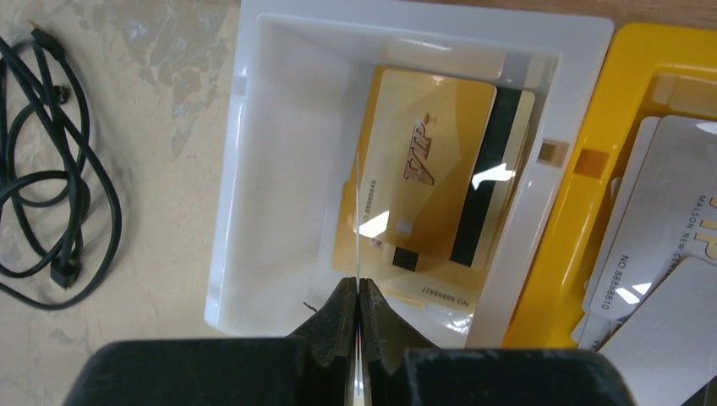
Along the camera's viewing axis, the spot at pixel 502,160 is 16.4 cm out.
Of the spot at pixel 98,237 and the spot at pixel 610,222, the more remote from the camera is the spot at pixel 98,237.
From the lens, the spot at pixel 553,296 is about 10.3 cm away.
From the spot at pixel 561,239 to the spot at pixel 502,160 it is 7.1 cm.
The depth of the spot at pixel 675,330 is 14.6 cm.
